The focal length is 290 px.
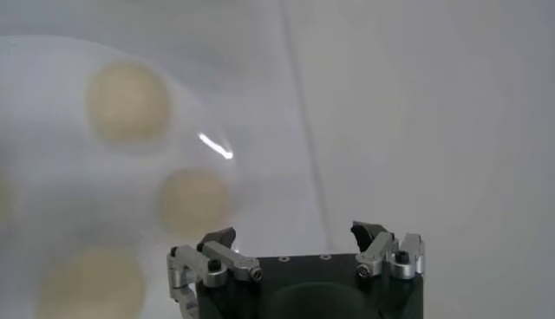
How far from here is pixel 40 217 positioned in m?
0.24

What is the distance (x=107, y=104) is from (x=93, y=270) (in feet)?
0.54

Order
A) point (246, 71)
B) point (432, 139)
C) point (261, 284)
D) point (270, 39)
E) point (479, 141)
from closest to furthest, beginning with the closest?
point (261, 284), point (479, 141), point (432, 139), point (246, 71), point (270, 39)

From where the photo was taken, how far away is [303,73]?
21.94 inches

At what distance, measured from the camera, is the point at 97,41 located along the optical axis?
0.32 metres

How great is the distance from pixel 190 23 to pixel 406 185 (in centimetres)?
41.7

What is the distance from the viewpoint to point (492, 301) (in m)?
0.41

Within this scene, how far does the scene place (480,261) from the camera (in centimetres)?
40.8

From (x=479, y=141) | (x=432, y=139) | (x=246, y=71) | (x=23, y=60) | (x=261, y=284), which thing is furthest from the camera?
(x=246, y=71)

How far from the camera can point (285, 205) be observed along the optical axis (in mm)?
507

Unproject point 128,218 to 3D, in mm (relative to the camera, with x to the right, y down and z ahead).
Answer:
(-157, 58, 296)

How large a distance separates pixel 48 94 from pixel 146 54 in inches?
5.22

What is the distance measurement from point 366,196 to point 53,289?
1.432 feet

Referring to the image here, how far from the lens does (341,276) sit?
147 millimetres

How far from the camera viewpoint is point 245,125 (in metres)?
0.47

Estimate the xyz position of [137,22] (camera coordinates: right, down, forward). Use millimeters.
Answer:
(-181, -178, 360)

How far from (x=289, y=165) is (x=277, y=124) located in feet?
0.26

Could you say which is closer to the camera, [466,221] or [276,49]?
[466,221]

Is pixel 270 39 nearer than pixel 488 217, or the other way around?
pixel 488 217

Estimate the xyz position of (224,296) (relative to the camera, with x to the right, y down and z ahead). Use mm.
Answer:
(-27, 62, 134)

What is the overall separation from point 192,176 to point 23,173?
161mm

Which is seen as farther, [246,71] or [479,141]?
[246,71]

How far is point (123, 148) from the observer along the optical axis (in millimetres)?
306
